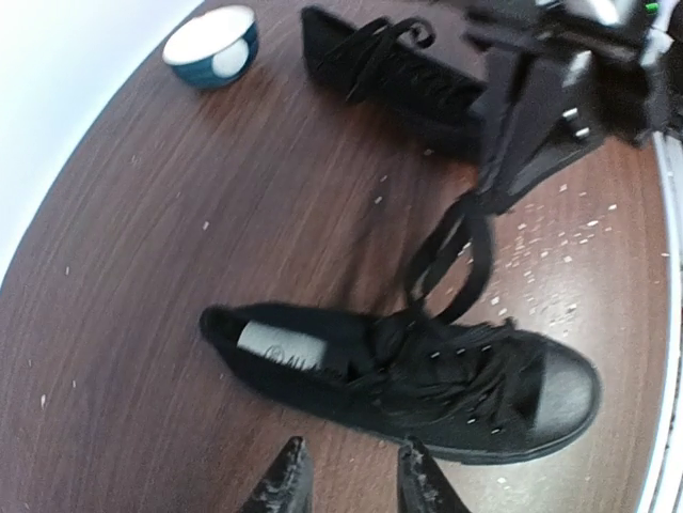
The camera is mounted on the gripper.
When a scanner sweeps this picture from top to bottom, does it reach the black shoe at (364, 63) later than the small tag at (295, 350)?
(a) no
(b) yes
(a)
If the camera's view of one object were obstructed by the other after lining them up, which would be getting obstructed, the small tag at (295, 350) or the black shoe?
(a) the small tag
(b) the black shoe
(b)
